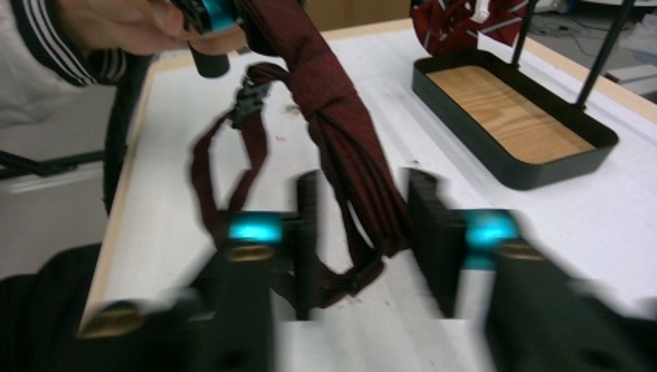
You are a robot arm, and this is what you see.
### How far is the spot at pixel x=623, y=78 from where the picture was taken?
Along the camera's viewing axis, the spot at pixel x=623, y=78 is 134 cm out.

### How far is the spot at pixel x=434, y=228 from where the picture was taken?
Along the camera's viewing axis, the spot at pixel x=434, y=228 is 8 cm out.

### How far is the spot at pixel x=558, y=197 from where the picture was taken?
Along the camera's viewing axis, the spot at pixel x=558, y=197 is 27 cm out.

